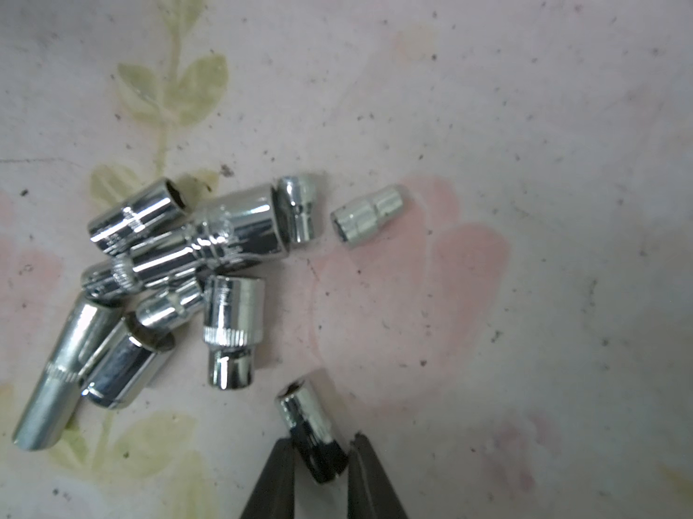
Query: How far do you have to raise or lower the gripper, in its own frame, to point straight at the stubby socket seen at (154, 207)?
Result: Up by 6.4 centimeters
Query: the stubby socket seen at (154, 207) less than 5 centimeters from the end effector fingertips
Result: No
